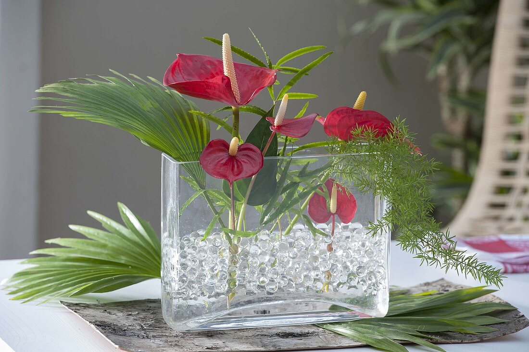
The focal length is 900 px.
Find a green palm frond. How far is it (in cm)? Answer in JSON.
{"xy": [135, 113], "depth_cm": 88.4}
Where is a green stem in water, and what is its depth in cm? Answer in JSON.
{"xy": [251, 185], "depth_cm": 86.1}
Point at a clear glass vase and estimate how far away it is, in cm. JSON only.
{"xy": [268, 249], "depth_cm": 87.4}
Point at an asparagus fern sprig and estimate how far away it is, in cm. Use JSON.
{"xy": [406, 198], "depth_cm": 89.4}
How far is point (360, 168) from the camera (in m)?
0.89
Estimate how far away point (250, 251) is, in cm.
86.9
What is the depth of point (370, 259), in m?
0.92
